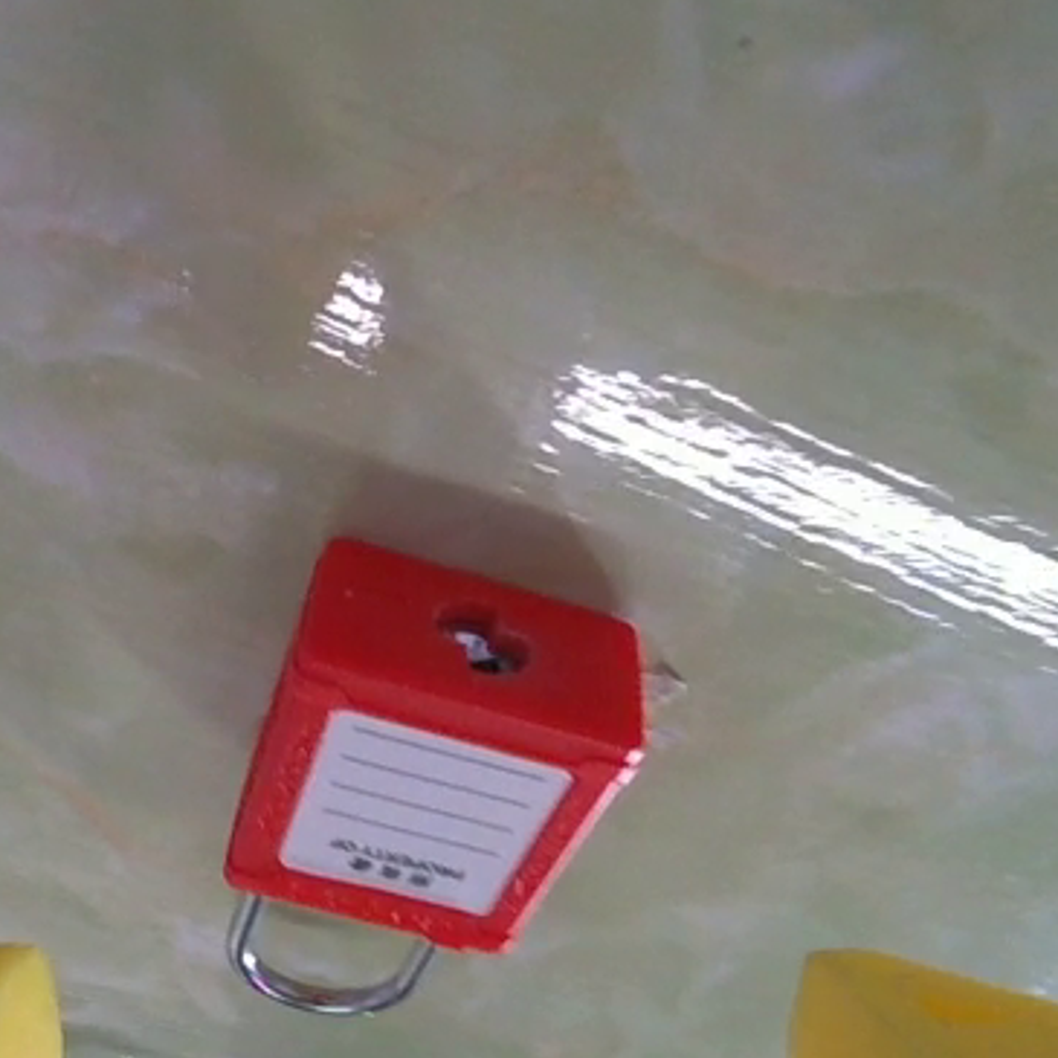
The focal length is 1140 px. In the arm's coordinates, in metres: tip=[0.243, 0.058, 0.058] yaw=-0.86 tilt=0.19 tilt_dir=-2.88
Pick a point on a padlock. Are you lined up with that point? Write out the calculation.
Padlock: pixel (456, 720)
Where the gripper would land: (449, 673)
Gap right in the picture ≈ 0.000 m
Gap up in the picture ≈ -0.004 m
Picture right, in the arm's axes = (cos(yaw), sin(yaw)) = (cos(-0.86), sin(-0.86)) = (0.652, -0.758)
Picture up, in the arm's axes = (-sin(yaw), cos(yaw)) = (0.758, 0.652)
Move = gap right * picture right + gap up * picture up = 0.000 * (0.652, -0.758) + (-0.004) * (0.758, 0.652) = (-0.003, -0.003) m
Target = tip + move = (0.243, 0.058) + (-0.003, -0.003) = (0.240, 0.055) m
Distance to move = sqrt((-0.003)^2 + (-0.003)^2) = 0.004 m
Lined up (within 0.02 m)? 0.004 < 0.02, so yes
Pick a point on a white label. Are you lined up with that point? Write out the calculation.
White label: pixel (424, 815)
Where the gripper would land: (449, 673)
Gap right in the picture ≈ -0.003 m
Gap up in the picture ≈ -0.020 m
Picture right, in the arm's axes = (cos(yaw), sin(yaw)) = (cos(-0.86), sin(-0.86)) = (0.652, -0.758)
Picture up, in the arm's axes = (-sin(yaw), cos(yaw)) = (0.758, 0.652)
Move = gap right * picture right + gap up * picture up = -0.003 * (0.652, -0.758) + (-0.020) * (0.758, 0.652) = (-0.017, -0.011) m
Target = tip + move = (0.243, 0.058) + (-0.017, -0.011) = (0.226, 0.047) m
Distance to move = sqrt((-0.017)^2 + (-0.011)^2) = 0.02025 m
Lined up (within 0.02 m)? 0.02025 >= 0.02, so no
